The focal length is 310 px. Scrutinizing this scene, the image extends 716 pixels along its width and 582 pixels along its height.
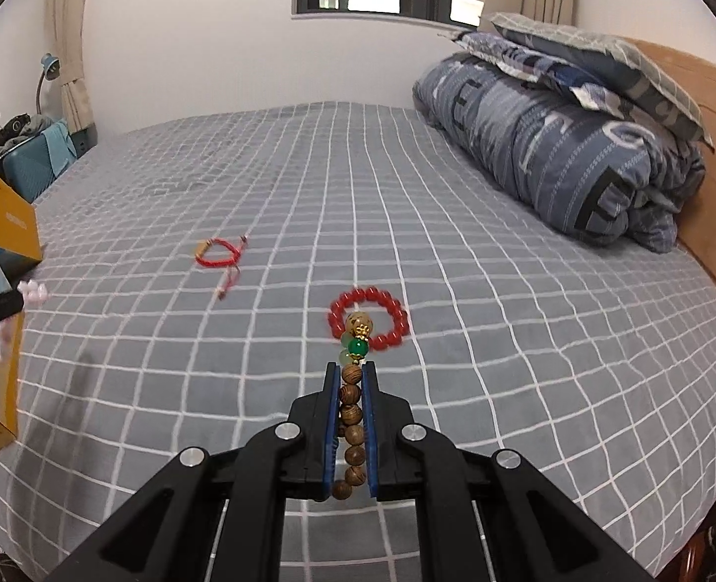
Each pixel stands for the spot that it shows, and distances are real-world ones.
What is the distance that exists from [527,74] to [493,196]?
29.7 cm

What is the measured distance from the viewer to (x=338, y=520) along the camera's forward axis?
0.151 meters

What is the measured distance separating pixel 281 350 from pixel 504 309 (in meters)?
0.223

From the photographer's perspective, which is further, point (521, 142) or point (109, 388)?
point (521, 142)

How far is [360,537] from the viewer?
0.466ft

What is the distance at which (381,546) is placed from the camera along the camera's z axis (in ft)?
0.449

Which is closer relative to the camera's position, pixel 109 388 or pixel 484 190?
pixel 109 388

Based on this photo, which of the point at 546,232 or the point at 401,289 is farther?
the point at 546,232

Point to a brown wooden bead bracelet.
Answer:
(352, 411)

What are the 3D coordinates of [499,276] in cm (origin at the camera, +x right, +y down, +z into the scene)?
(16.7, -1.8, 33.2)

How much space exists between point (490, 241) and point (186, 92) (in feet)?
3.992

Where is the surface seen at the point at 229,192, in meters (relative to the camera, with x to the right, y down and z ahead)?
(-0.247, -0.192, 0.535)

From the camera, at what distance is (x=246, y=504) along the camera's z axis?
0.152 feet

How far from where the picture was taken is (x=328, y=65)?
35.30 inches

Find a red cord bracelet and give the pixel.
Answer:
[218,254]

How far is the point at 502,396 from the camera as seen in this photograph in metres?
0.221

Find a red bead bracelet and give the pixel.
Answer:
(395,337)

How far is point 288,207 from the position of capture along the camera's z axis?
48.0 cm

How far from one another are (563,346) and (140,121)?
152.1 centimetres

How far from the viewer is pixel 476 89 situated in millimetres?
602
